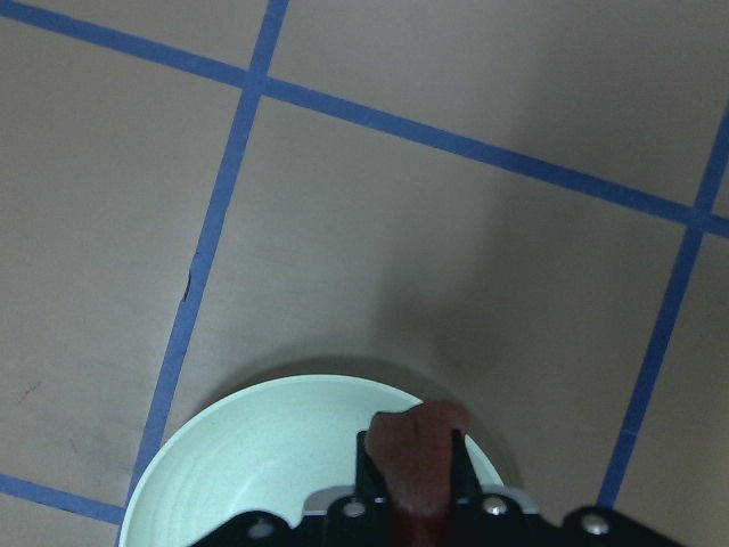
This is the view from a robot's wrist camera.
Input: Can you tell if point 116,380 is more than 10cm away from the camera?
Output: yes
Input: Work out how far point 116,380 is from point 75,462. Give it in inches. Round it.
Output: 2in
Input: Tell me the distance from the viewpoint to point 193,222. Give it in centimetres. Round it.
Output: 27cm
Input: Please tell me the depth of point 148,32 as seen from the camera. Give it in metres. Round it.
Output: 0.27m
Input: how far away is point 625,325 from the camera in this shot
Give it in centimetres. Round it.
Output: 28cm
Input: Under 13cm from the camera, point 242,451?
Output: no
